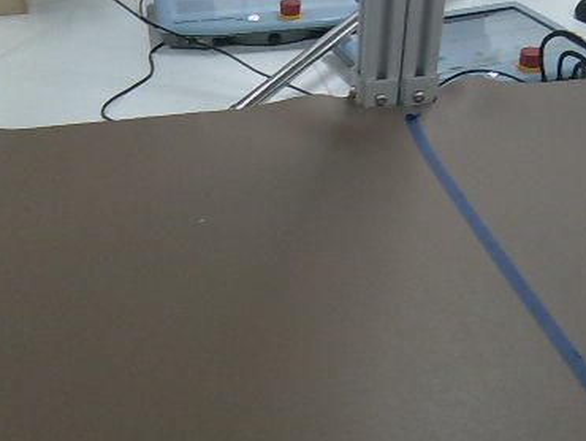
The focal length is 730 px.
(1) How far back from the lens is the point at [186, 124]?
Solution: 584 mm
(2) How far back from the lens is the point at [526, 200]?
Solution: 488 mm
(3) How far back from the lens is the point at [452, 249]?
Solution: 444 mm
(4) How far back from the lens is the point at [219, 216]?
Solution: 477 mm
(5) How far back from the lens is the point at [100, 379]?
Solution: 361 mm
(6) How far back from the lens is the point at [474, 108]?
Solution: 601 mm
(7) What's the camera depth reading for the point at [284, 224]?
Solution: 467 mm
(8) Calculate the distance from the point at [219, 216] to the point at [474, 108].
Solution: 249 mm
